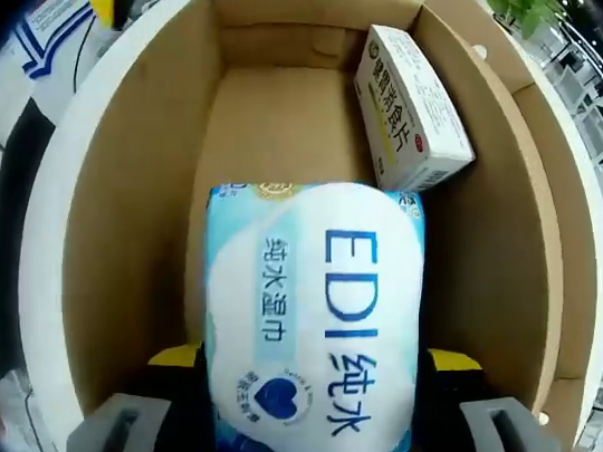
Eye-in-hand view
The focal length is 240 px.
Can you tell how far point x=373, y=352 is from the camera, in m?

approximately 0.063 m

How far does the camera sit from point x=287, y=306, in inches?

approximately 2.6 in

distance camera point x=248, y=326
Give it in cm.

approximately 6.5 cm

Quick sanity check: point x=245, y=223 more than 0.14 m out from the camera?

no

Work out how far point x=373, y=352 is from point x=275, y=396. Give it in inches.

approximately 1.3 in

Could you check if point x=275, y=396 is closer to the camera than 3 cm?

no

